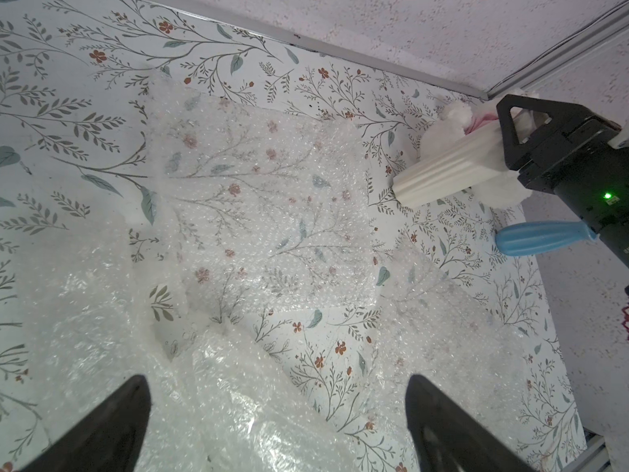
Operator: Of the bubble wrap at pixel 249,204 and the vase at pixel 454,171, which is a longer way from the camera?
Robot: The vase
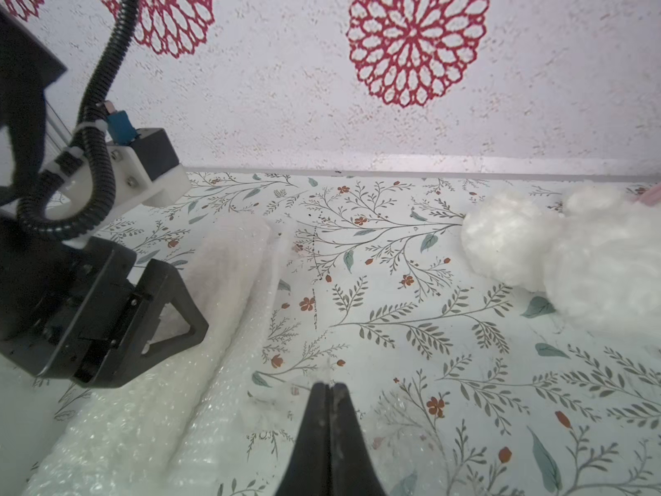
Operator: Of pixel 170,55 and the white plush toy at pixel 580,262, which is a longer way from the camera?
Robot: Pixel 170,55
